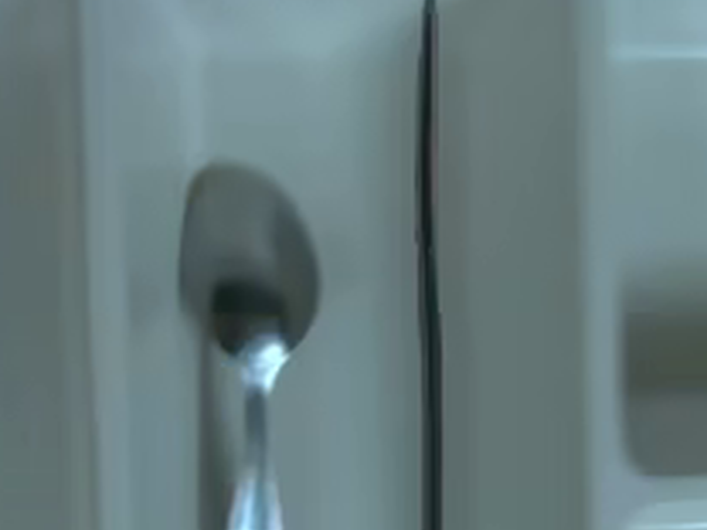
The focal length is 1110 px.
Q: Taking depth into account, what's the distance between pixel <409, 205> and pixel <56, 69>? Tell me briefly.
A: Looks like 7.3 centimeters.
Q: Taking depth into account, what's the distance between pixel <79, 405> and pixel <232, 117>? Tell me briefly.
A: Looks like 6.5 centimeters.
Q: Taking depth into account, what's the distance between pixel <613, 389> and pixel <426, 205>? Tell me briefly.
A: Looks like 6.1 centimeters.
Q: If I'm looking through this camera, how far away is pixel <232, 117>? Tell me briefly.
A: The camera is 23.0 centimeters from pixel <232, 117>.
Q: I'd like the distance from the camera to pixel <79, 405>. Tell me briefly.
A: Its depth is about 22.2 centimeters.
